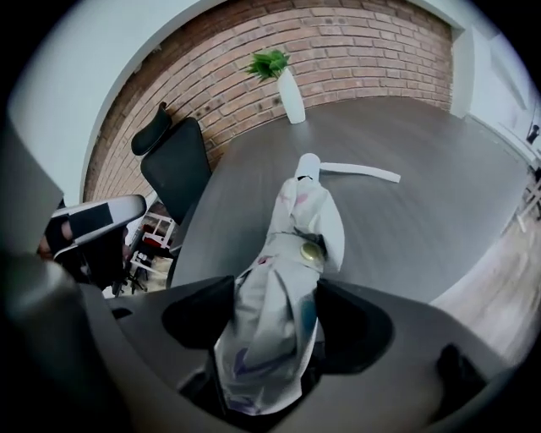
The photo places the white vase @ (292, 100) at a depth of 14.5 inches.
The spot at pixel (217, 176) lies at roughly 15.2 inches from the camera.
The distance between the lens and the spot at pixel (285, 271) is 3.0 inches.
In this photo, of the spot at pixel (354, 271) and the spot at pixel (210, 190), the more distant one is the spot at pixel (210, 190).
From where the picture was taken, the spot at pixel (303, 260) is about 3.3 inches away.
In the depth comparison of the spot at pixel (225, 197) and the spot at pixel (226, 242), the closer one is the spot at pixel (226, 242).
